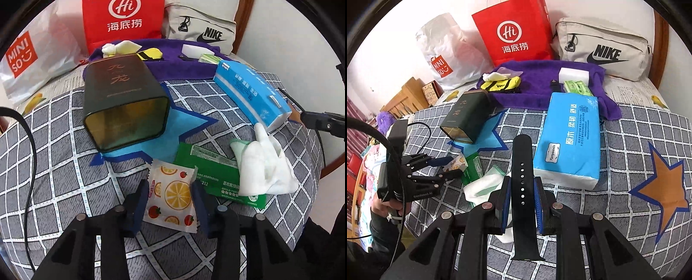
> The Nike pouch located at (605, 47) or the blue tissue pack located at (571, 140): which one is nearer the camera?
the blue tissue pack
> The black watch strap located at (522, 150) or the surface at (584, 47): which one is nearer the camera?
the black watch strap located at (522, 150)
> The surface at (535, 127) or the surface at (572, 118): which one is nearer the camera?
the surface at (572, 118)
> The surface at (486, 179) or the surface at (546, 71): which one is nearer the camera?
the surface at (486, 179)
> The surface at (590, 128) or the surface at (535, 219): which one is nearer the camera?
the surface at (535, 219)
